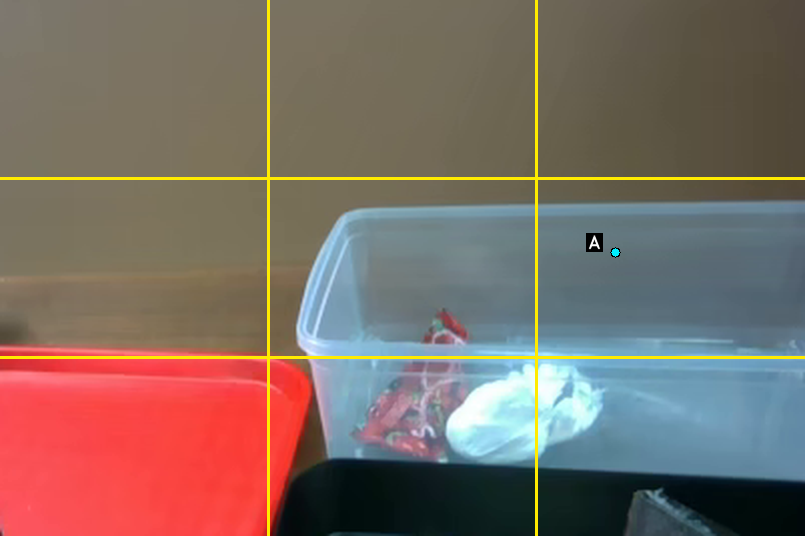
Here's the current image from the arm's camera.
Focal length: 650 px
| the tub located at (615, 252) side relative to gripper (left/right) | Right. |
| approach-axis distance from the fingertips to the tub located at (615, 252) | 32 cm. |
